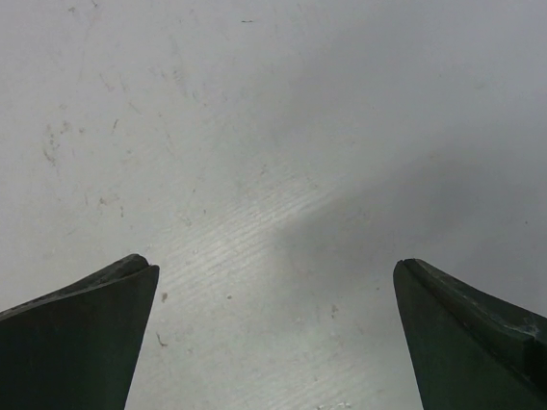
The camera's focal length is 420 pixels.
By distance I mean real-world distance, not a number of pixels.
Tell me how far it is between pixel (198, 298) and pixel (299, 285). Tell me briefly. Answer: Around 6.4 centimeters.
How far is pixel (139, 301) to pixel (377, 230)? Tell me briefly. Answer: approx 14.8 centimeters
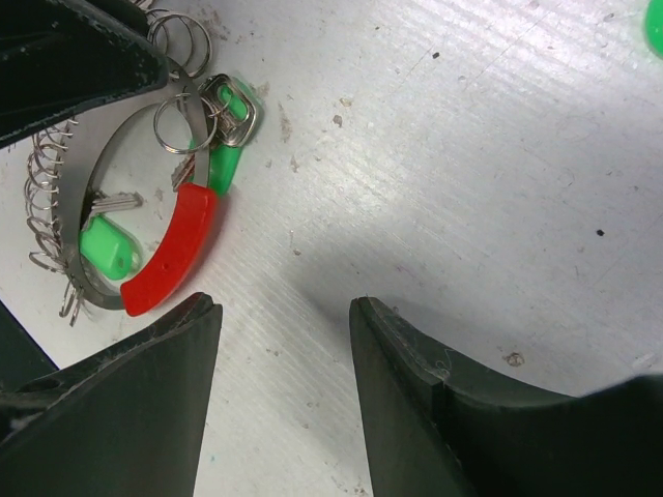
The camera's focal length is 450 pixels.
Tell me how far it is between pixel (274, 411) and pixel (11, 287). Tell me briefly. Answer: Around 20.0 centimeters.
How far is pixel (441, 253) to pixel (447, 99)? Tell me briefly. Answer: approx 4.7 centimeters
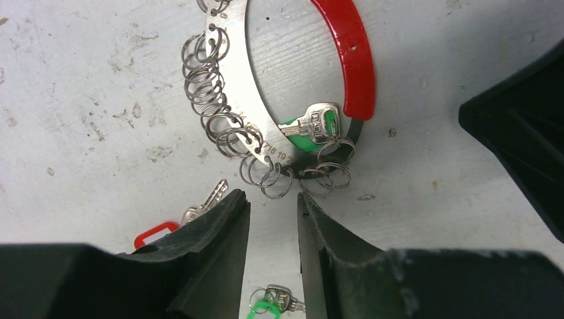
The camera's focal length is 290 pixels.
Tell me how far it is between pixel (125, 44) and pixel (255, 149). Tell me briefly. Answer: Around 10.9 centimeters.
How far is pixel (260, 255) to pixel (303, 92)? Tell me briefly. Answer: approx 12.3 centimeters
